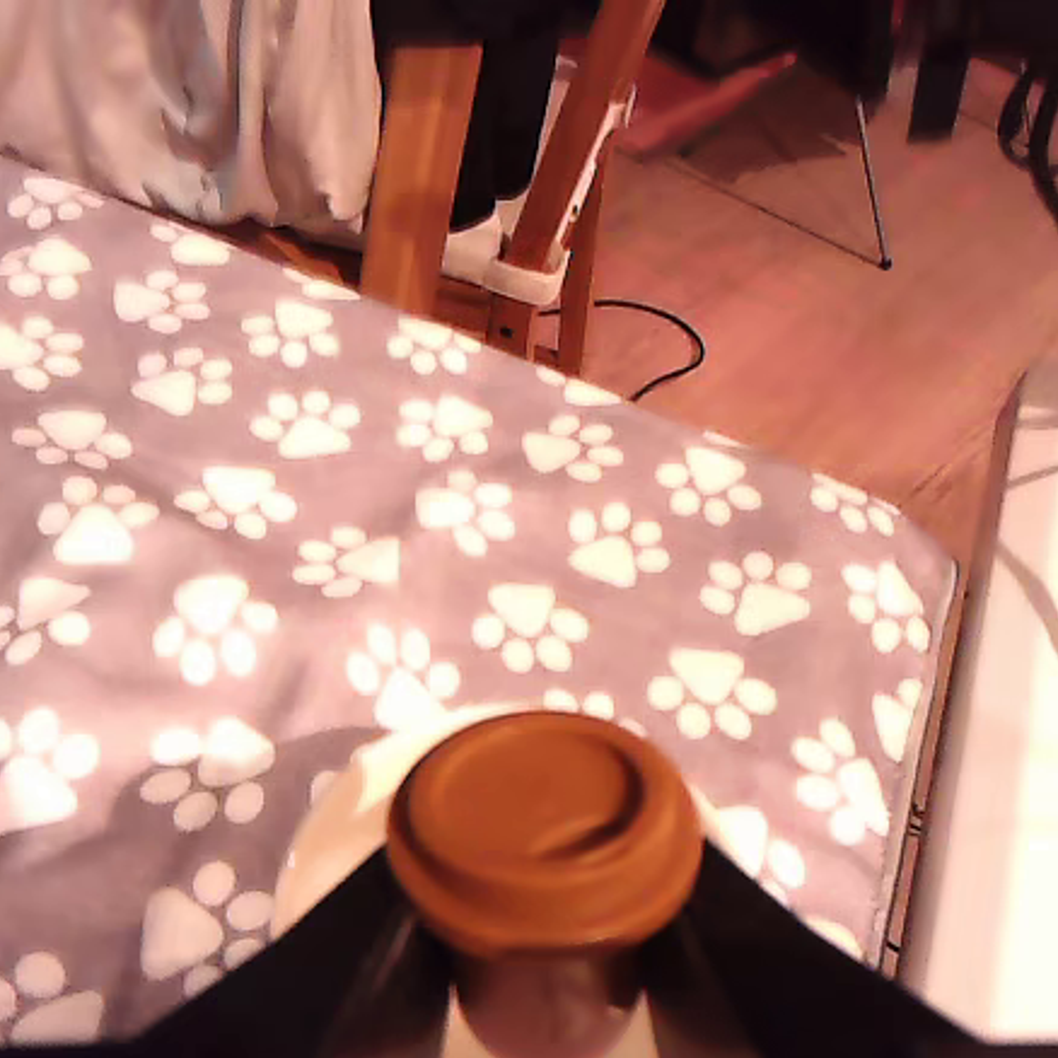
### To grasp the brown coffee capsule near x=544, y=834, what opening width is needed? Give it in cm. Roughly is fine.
3 cm

